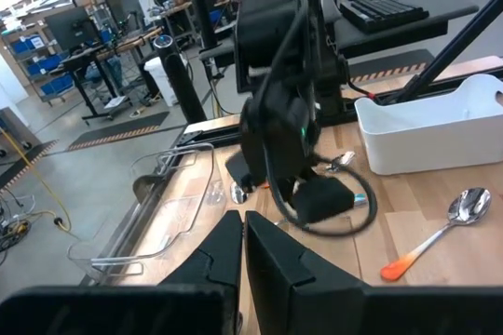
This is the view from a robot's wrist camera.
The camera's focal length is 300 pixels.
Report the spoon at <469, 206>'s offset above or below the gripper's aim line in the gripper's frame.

down: 10.8 cm

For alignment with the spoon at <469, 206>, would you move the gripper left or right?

right

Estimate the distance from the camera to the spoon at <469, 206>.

approximately 36.0 cm

